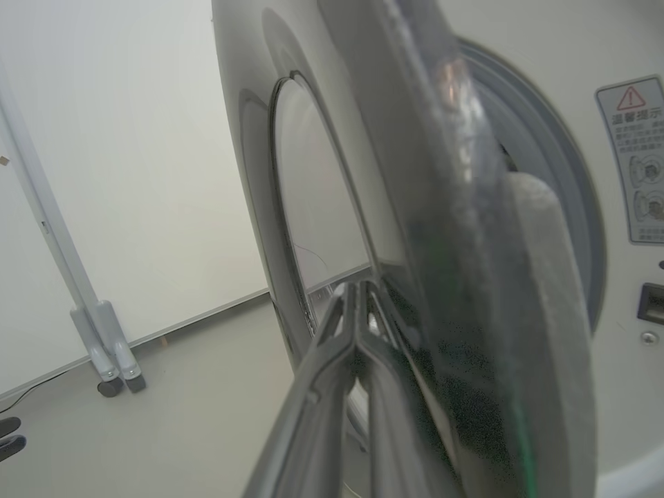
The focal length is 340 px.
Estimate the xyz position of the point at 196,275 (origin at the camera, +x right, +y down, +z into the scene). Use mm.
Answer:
(-484, 94, 1266)

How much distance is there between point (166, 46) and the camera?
104.6cm

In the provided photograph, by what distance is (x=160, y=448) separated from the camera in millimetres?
754

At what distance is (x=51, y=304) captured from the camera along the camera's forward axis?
100.2 cm

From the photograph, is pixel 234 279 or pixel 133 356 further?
pixel 234 279

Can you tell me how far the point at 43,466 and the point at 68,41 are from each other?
101.3 cm

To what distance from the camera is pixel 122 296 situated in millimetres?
1128

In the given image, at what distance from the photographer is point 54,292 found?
1.004 meters

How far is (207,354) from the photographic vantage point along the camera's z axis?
3.502 feet

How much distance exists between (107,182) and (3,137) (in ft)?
0.793

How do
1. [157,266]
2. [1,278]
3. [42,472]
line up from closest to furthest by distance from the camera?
[42,472], [1,278], [157,266]

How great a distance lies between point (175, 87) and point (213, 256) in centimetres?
56.9

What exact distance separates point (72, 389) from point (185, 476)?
56.9cm

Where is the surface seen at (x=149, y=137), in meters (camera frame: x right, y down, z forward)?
(-0.553, -0.339, 1.075)

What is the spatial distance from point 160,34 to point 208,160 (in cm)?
38.1

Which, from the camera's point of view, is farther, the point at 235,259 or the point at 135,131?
the point at 235,259

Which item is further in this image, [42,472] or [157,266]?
[157,266]

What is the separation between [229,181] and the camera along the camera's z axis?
126.2cm

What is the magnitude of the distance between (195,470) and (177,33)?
117.0 cm

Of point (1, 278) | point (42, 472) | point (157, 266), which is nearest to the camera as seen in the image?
point (42, 472)

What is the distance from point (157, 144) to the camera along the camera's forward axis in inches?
43.05

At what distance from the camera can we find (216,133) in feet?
3.931

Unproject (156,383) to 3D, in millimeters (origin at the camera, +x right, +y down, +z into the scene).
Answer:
(-480, 369, 975)
